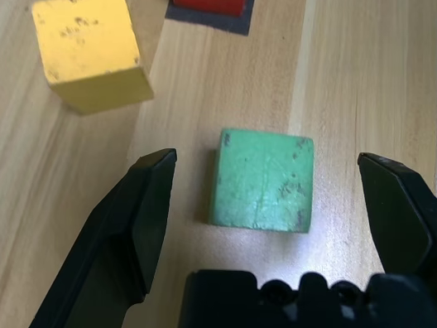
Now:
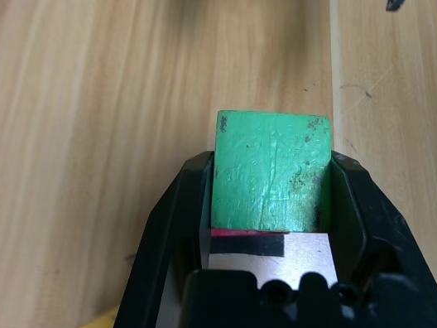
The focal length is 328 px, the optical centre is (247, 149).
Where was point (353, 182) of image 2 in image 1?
on the gripper
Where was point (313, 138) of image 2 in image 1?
moved
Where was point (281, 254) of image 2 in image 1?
[244, 34]
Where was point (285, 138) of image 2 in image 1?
moved
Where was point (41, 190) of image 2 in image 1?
out of view
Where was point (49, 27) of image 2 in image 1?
out of view
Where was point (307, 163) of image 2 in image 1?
moved
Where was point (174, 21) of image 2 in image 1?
out of view
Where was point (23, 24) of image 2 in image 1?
out of view
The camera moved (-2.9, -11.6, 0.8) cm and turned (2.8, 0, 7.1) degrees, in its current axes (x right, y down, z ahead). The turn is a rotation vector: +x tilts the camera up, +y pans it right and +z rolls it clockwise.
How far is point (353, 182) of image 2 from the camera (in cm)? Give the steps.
Match in image 1: it moves with the camera, so can't triangulate
Estimated depth: about 9.7 cm
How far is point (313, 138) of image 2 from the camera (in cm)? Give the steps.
Match in image 1: it moved, so can't triangulate
Estimated depth: about 11.3 cm
